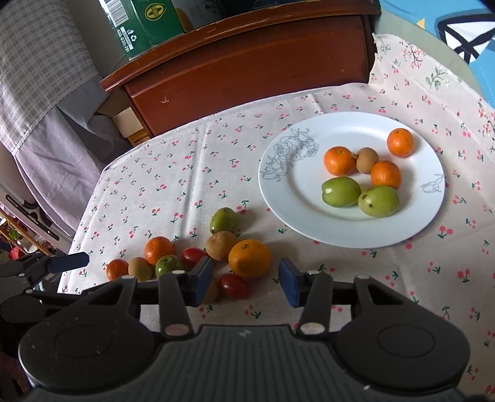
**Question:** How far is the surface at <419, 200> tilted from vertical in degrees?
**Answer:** Around 75 degrees.

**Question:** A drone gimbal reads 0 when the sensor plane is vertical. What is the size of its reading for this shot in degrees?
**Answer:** Around 46 degrees.

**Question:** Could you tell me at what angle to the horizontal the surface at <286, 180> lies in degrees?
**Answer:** Around 23 degrees.

